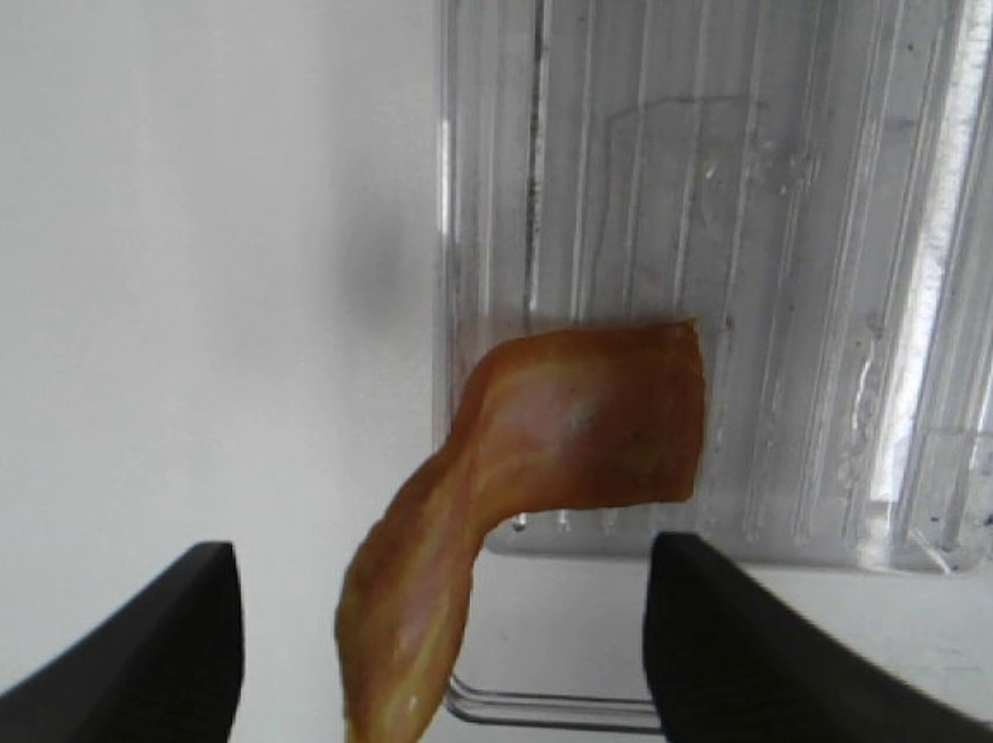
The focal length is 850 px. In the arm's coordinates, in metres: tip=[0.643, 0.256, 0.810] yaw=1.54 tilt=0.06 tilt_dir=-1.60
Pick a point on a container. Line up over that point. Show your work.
Container: at (749, 167)
Going straight down, the gripper lands at: (442, 552)
Gap right in the picture ≈ 0.059 m
Gap up in the picture ≈ 0.052 m
Picture right, in the arm's axes = (cos(yaw), sin(yaw)) = (cos(1.54), sin(1.54)) = (0.031, 1.000)
Picture up, in the arm's axes = (-sin(yaw), cos(yaw)) = (-1.000, 0.031)
Move = gap right * picture right + gap up * picture up = 0.059 * (0.031, 1.000) + 0.052 * (-1.000, 0.031) = (-0.050, 0.061) m
New position = tip + move = (0.643, 0.256) + (-0.050, 0.061) = (0.593, 0.317) m
Distance to move = sqrt((-0.050)^2 + 0.061^2) = 0.079 m
Lined up before the move (within 0.02 m)? 0.079 >= 0.02, so no
